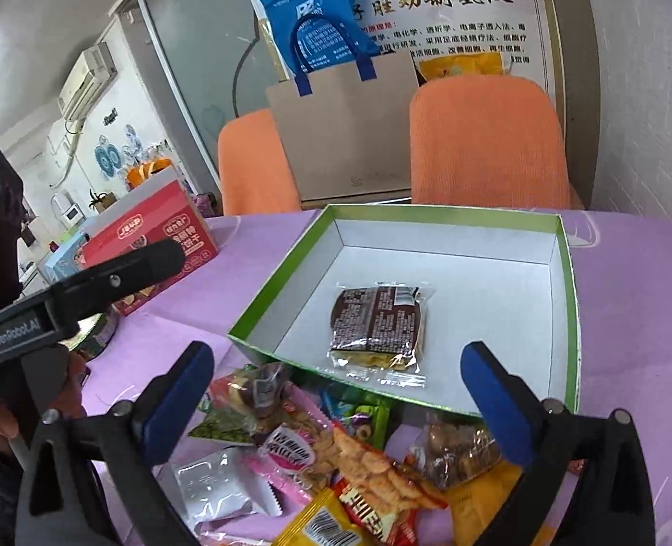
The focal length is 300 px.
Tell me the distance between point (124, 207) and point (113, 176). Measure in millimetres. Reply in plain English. Taking depth into account, point (124, 207) and point (113, 176) are 2165 millimetres apart.
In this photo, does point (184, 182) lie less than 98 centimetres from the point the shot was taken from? no
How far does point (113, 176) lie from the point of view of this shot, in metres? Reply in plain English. The z-distance from the camera to point (113, 176) is 1.856 metres.
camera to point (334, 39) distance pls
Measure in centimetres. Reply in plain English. The distance from the camera to point (334, 39) is 63.7 centimetres.
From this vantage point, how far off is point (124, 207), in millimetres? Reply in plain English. Point (124, 207) sits 429 millimetres from the camera.
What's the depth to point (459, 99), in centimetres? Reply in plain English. The camera is separated from point (459, 99) by 50.8 centimetres.
